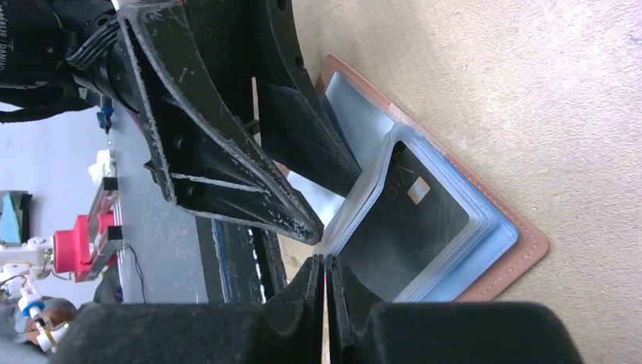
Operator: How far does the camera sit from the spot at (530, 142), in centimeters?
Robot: 13.4
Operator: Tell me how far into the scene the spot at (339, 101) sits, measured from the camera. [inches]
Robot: 8.3
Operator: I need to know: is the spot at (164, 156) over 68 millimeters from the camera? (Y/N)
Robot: Y.
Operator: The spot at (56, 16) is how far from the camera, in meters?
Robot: 0.181
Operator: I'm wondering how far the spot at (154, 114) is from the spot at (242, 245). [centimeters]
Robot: 18.9
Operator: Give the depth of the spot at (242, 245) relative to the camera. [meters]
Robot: 0.315
